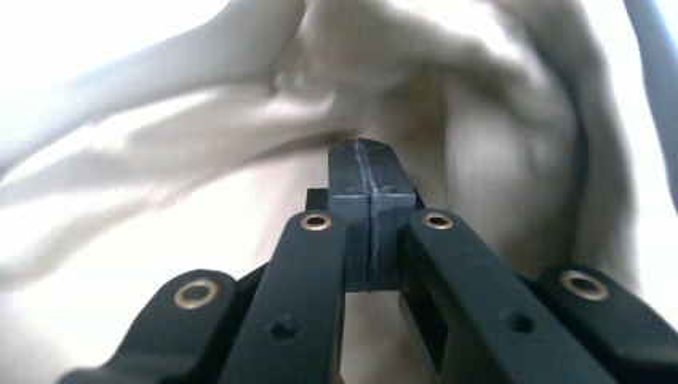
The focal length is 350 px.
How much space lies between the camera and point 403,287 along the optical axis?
8.8 centimetres

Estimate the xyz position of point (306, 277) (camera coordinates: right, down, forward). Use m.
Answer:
(-0.006, 0.015, 0.063)

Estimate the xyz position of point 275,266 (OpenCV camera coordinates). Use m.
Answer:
(-0.012, 0.014, 0.066)

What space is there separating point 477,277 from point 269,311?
0.119 feet

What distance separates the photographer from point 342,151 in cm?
12.0

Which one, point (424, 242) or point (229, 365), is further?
point (424, 242)

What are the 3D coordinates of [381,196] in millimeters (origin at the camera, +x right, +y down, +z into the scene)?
(11, 1, 88)

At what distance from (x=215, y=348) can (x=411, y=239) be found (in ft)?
0.148

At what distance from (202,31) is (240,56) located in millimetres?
18

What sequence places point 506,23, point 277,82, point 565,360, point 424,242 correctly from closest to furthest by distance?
point 565,360 → point 424,242 → point 506,23 → point 277,82

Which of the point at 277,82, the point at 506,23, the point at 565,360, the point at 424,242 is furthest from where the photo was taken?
the point at 277,82

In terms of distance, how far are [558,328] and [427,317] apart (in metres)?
0.031

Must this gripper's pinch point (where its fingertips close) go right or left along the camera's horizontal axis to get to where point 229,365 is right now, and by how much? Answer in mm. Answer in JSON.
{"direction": "left", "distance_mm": 20}

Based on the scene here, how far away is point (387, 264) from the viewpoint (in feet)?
0.310

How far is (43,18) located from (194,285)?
139 millimetres

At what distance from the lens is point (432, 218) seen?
0.083 metres

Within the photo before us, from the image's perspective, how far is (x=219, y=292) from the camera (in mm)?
62

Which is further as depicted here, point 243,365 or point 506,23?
point 506,23

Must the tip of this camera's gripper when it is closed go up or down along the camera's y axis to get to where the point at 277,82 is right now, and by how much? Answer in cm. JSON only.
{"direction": "up", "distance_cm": 4.6}

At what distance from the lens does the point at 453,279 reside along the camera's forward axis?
61mm

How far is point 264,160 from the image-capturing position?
165 mm

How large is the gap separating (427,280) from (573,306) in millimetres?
25

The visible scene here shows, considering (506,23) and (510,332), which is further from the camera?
(506,23)

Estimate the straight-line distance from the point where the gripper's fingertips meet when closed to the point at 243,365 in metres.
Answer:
0.070

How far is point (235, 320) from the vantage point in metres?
0.061

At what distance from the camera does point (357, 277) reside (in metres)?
0.097

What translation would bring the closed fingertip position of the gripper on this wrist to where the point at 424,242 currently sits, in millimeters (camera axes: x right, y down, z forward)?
(13, 15, -36)
